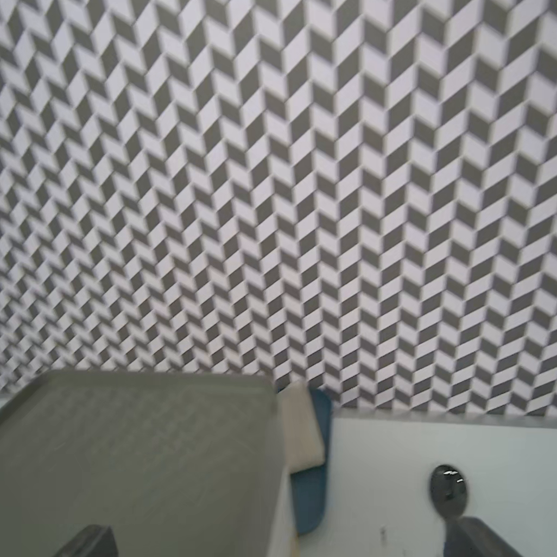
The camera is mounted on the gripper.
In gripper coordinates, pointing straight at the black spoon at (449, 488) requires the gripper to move down.
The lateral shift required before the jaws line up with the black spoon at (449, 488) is 0.200 m right.
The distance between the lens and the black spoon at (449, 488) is 0.391 m.
